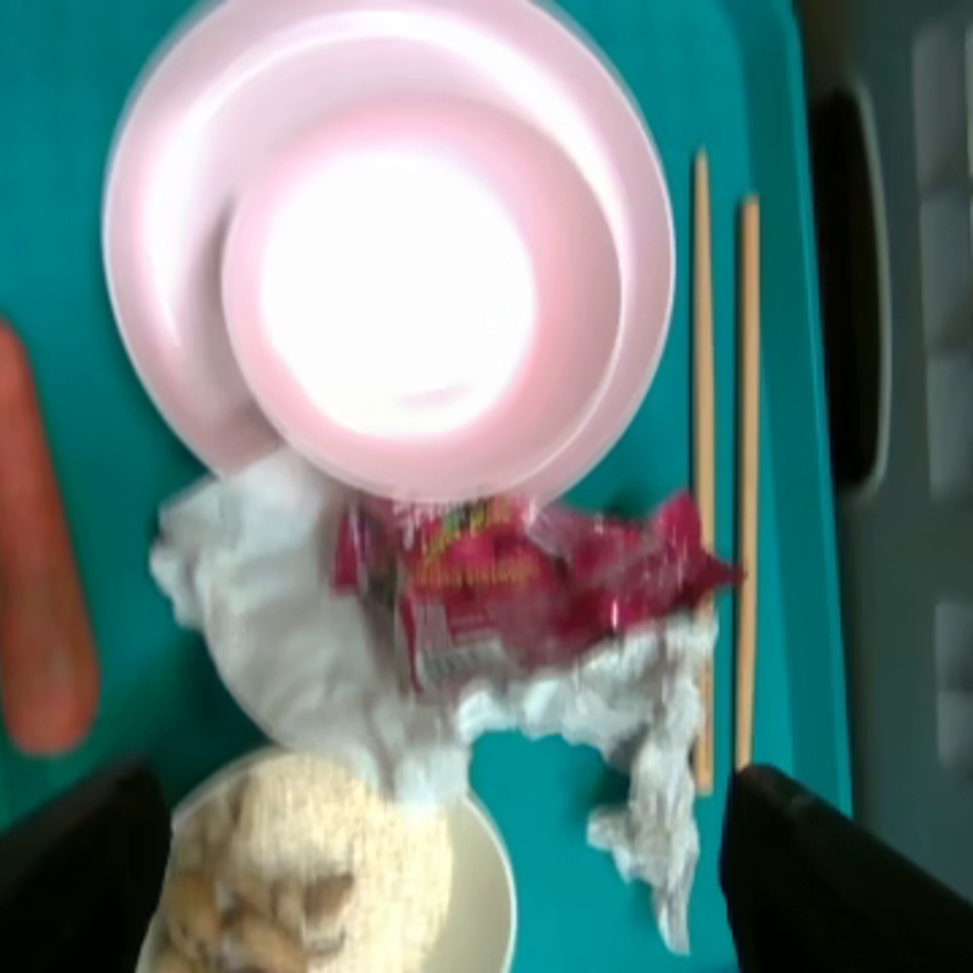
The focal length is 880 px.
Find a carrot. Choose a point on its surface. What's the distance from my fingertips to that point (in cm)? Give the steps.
Where the fingertips would meet: at (440, 799), depth ≈ 9.5 cm
Carrot: at (47, 658), depth ≈ 25.4 cm
Forward = object depth − fingertip depth = 25.4 − 9.5 = 15.9 cm
Right of the fingertips ≈ -11.6 cm
Down from the fingertips ≈ 1.5 cm
Distance = √(forward² + right² + down²) = √(15.9² + (-11.6)² + 1.5²) = 19.7 cm
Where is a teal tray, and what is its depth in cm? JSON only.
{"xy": [9, 71], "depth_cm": 26.8}
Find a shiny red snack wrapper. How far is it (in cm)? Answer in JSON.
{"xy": [509, 579], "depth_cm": 28.5}
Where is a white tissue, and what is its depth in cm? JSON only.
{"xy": [250, 528], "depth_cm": 26.6}
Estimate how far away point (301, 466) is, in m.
0.271
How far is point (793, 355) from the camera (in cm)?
33.0
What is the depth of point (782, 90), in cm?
32.0
